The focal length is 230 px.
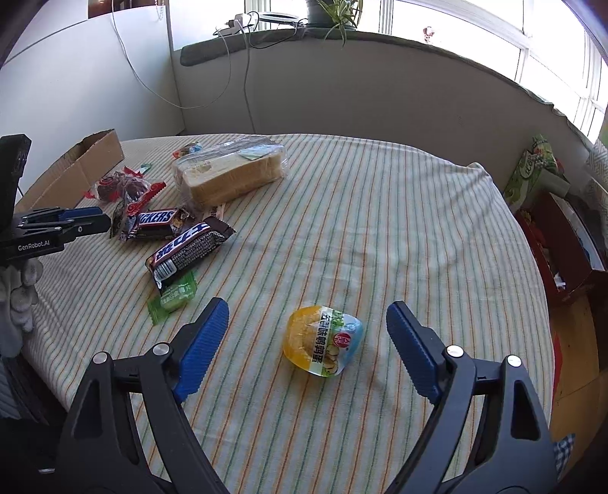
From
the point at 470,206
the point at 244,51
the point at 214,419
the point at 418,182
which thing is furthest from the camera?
the point at 244,51

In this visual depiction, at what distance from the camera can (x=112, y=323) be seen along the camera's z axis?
12.9 cm

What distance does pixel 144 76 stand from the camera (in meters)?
0.454

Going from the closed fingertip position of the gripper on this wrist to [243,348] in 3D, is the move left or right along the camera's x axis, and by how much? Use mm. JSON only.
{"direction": "left", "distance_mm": 39}

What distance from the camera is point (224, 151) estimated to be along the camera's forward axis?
0.215 meters

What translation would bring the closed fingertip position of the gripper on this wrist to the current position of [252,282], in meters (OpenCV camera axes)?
(-0.039, -0.006, 0.032)

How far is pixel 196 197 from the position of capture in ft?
0.644

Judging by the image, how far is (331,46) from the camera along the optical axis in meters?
0.446

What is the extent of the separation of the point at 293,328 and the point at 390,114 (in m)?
0.623

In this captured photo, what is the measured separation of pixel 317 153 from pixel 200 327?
0.254m

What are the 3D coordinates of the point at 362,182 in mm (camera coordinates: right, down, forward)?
(62, -61, 240)

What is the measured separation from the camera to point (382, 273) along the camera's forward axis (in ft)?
0.536

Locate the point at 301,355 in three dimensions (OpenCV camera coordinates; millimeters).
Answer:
(-2, 61, 113)

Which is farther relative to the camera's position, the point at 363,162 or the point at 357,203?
the point at 363,162

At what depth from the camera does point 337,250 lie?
179 mm

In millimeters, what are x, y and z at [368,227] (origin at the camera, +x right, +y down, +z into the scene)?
(55, -10, 196)

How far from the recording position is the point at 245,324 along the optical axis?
138mm

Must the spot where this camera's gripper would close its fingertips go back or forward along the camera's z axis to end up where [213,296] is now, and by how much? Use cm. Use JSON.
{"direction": "forward", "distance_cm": 2.2}

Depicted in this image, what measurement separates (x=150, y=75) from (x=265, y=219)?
28.35 inches

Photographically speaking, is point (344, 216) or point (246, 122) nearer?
point (344, 216)

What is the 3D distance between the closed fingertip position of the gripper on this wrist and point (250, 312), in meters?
0.041

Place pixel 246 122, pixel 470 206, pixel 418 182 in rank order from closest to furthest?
pixel 470 206 < pixel 418 182 < pixel 246 122

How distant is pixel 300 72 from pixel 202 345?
2.160 feet

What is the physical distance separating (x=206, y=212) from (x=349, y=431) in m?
0.211

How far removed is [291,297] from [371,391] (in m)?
0.079

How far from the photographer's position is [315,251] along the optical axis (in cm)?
17.9

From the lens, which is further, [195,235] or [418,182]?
[418,182]
